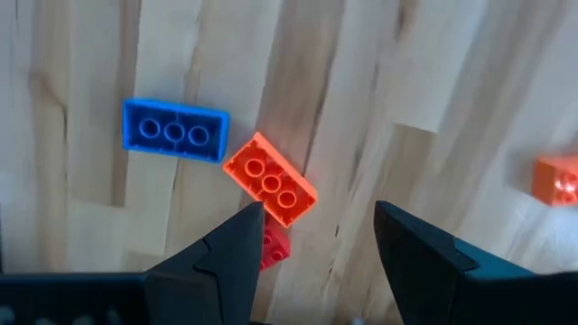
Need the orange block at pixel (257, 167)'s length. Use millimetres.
64mm
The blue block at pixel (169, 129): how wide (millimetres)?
34mm
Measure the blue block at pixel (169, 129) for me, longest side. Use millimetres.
66mm
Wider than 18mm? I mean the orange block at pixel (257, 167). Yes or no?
yes
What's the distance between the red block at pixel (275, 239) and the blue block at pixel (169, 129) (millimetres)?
109mm
